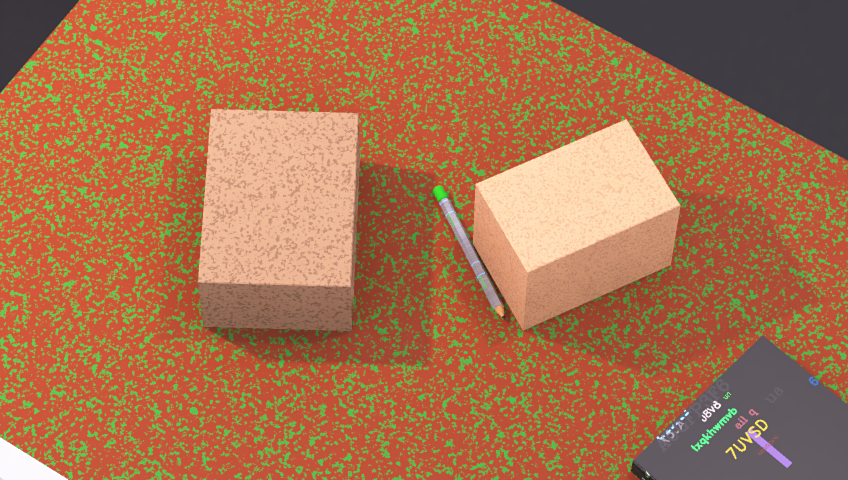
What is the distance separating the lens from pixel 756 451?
2.25 meters

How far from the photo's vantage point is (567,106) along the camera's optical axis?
2.42m

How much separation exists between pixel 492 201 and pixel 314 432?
0.738 ft

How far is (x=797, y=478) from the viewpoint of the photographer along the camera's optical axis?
2235 mm

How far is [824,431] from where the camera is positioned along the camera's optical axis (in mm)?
2255

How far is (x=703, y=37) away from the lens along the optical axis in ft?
10.87

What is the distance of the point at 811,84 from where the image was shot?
129.30 inches

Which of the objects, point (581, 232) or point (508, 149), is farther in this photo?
point (508, 149)

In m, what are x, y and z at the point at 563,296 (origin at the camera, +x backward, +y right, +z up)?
(-2.299, 0.109, -0.044)

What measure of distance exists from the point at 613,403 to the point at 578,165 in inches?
7.35

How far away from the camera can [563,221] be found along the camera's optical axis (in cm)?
225.4

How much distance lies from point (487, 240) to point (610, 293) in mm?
110

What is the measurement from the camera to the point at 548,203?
226.2cm

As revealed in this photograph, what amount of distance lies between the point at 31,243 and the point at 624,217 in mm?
477

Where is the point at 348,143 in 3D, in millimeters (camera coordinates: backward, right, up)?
(-2313, -59, 76)

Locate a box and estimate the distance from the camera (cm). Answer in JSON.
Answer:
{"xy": [280, 220], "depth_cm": 227.8}
